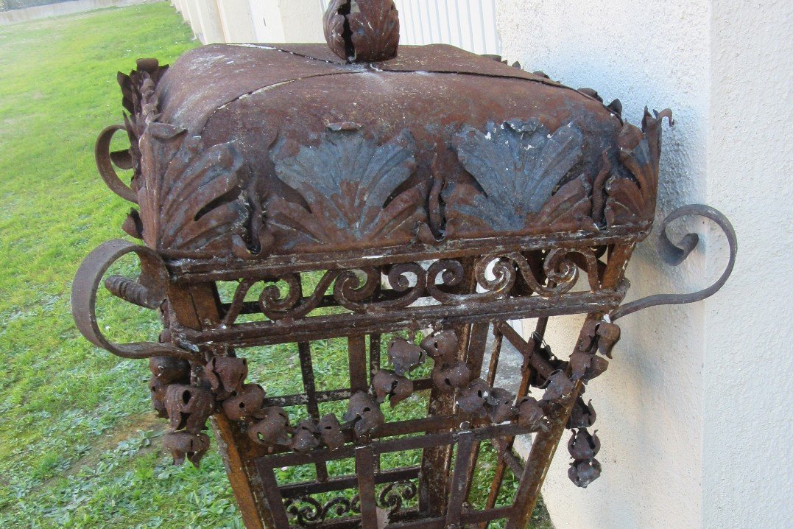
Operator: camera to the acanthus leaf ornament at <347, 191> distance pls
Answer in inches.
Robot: 52.0
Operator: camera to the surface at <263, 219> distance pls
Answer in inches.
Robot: 51.6
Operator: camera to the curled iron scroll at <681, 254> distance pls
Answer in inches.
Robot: 59.6
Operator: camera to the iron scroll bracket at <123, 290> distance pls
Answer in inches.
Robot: 54.5
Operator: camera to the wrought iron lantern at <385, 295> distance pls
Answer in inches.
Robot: 57.1
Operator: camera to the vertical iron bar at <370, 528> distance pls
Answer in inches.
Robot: 60.8
